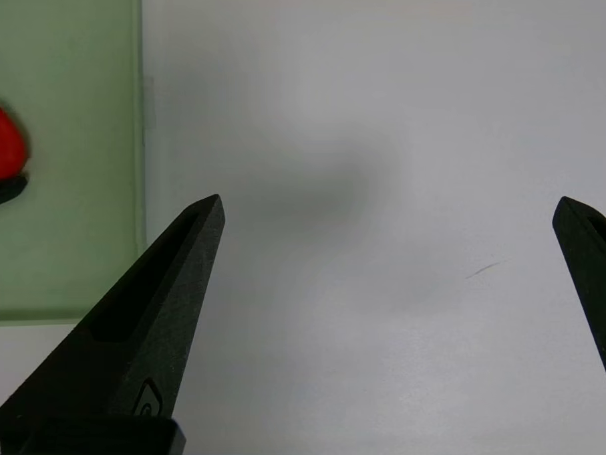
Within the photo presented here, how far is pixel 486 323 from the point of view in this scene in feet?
0.836

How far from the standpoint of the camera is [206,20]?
0.267 meters

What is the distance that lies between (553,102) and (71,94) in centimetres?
29.1

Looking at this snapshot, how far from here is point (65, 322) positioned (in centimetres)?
26.0

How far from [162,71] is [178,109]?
0.081ft

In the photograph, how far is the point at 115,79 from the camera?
0.265 meters

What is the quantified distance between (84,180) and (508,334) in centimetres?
26.8

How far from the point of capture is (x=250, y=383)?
25.9 centimetres

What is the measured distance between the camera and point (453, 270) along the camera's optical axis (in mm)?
257

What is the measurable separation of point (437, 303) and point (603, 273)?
17.4cm

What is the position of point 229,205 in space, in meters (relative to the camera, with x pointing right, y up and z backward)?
(-0.043, 0.013, -0.263)

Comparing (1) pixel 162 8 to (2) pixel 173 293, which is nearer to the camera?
(2) pixel 173 293

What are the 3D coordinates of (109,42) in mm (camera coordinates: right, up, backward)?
(-112, 108, -266)

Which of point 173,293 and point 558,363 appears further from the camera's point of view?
point 558,363

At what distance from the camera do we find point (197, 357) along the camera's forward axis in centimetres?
26.1

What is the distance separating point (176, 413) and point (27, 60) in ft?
0.725

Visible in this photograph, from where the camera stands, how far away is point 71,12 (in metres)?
0.267

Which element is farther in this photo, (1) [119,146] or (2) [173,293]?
(1) [119,146]

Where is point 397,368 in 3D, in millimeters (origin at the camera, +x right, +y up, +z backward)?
(57, -85, -256)

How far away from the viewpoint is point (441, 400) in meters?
0.254

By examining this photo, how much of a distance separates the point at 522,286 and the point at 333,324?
0.391ft
